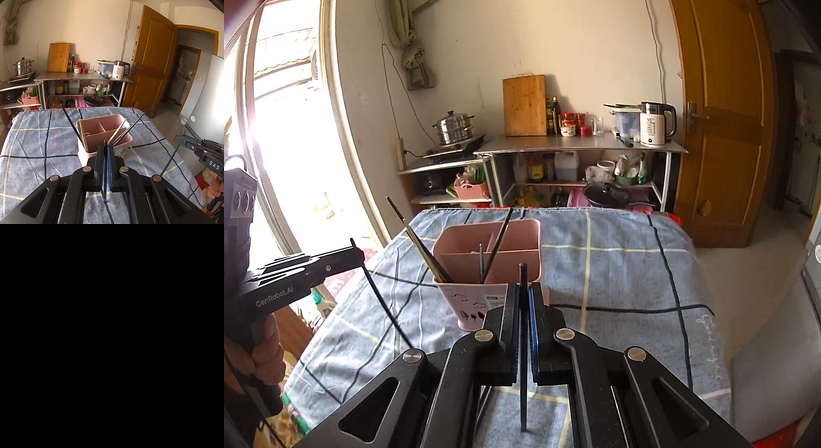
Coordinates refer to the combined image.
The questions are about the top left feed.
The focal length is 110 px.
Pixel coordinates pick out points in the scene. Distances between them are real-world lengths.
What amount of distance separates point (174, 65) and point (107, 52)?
2335 millimetres

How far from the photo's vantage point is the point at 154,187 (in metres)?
0.057

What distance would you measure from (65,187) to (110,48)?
1.731 m

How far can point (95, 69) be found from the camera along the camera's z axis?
153.1 centimetres

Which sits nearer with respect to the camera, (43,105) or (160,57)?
(43,105)

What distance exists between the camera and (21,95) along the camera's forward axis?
3.198 ft

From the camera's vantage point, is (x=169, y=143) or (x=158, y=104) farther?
(x=158, y=104)

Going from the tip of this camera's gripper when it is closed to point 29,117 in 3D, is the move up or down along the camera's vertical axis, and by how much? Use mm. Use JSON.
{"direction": "up", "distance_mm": 26}

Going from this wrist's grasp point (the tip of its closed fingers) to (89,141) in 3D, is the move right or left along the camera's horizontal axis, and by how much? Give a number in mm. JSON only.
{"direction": "left", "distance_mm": 52}

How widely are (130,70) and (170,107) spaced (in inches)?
90.07

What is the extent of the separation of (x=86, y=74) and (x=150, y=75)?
38.16 inches

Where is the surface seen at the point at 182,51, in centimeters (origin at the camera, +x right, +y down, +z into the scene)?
(220.8, -193.9, 239.1)

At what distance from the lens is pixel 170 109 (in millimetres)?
2835

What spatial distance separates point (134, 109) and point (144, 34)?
1179 millimetres

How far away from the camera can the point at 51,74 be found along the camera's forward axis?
3.790 feet

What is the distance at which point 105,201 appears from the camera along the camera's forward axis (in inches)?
8.35

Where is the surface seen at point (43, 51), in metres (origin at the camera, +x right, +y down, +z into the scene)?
(-0.960, -0.888, 1.098)

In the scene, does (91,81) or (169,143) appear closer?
(169,143)

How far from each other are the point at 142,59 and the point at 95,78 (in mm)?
722

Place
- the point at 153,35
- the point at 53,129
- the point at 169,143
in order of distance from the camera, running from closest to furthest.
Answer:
the point at 53,129, the point at 169,143, the point at 153,35

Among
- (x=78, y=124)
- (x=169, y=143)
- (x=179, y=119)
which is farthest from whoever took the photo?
(x=179, y=119)

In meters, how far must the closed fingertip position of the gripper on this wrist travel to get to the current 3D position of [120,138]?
0.137

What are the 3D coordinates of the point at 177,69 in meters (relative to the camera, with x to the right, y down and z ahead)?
(2.067, -1.394, 2.708)

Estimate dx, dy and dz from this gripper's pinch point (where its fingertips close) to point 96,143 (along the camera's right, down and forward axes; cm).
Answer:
(-3.4, 4.0, 15.6)

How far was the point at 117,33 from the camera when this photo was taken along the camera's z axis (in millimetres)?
1321

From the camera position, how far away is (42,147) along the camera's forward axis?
316 mm

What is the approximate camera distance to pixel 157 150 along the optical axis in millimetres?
418
